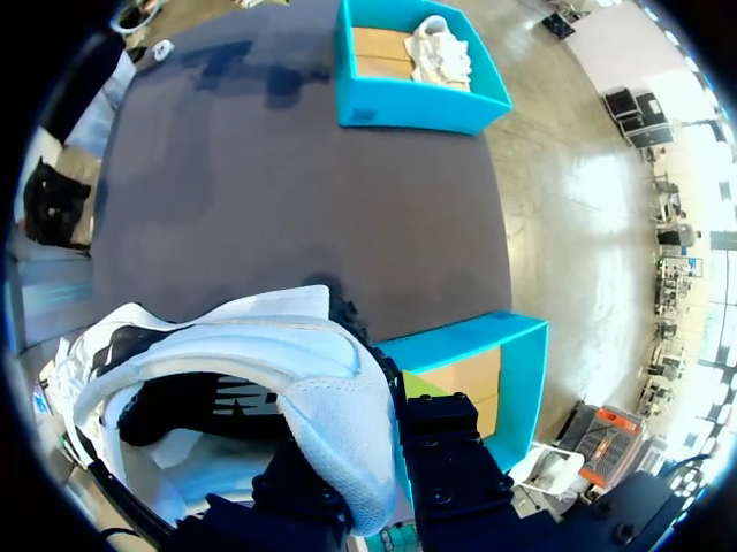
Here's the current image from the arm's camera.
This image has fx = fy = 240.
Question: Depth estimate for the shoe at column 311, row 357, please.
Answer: That's 8.0 cm.

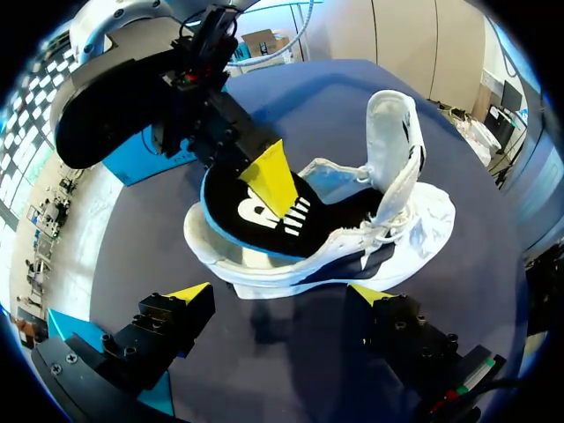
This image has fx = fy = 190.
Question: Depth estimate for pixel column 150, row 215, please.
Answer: That's 32.2 cm.

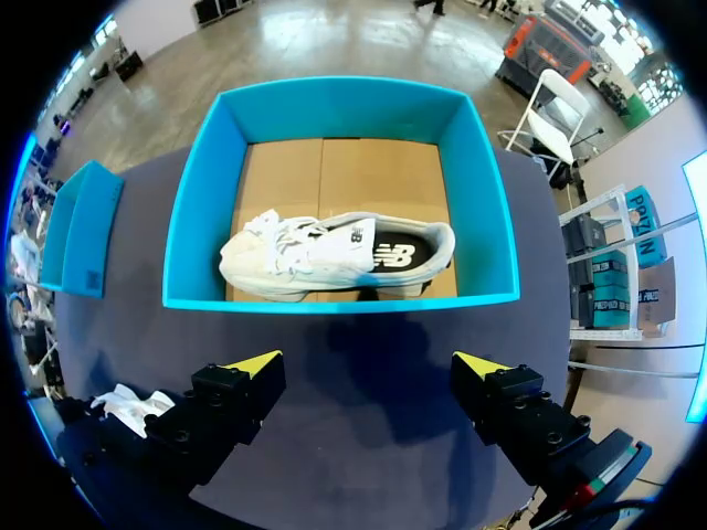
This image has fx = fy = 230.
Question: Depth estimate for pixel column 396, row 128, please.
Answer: That's 34.0 cm.

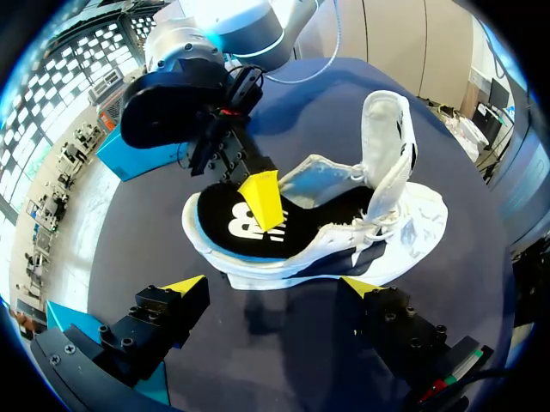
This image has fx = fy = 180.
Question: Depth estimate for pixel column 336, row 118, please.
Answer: That's 33.9 cm.

